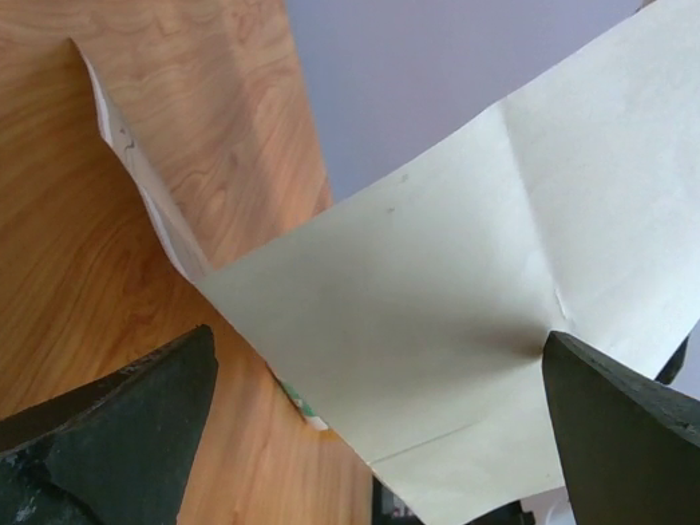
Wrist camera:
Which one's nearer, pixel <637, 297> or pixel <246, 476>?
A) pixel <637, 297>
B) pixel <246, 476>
A)
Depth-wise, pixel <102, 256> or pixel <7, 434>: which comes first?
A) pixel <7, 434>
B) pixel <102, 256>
A)
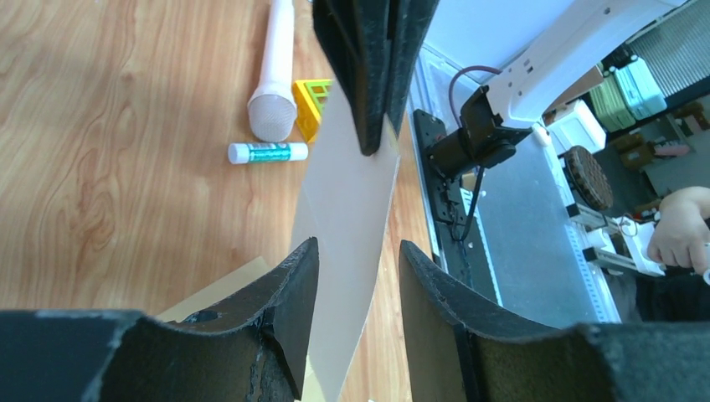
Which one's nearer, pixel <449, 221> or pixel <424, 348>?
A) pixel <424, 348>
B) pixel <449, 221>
A)
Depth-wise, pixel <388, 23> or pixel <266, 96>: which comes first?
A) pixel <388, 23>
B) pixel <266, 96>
A)
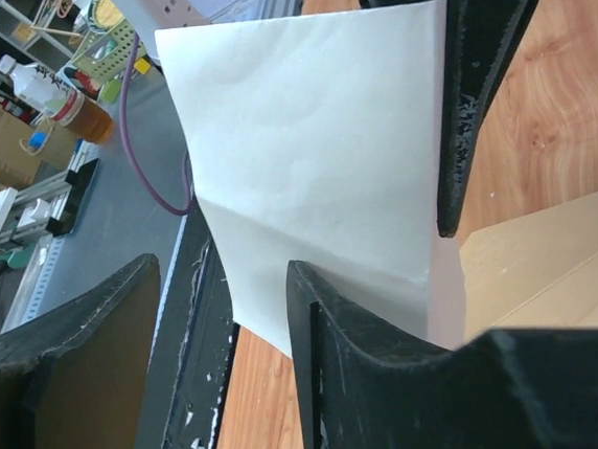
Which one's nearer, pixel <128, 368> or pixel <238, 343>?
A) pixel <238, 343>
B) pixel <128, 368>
B)
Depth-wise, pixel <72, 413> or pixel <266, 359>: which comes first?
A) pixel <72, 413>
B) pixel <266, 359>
A)
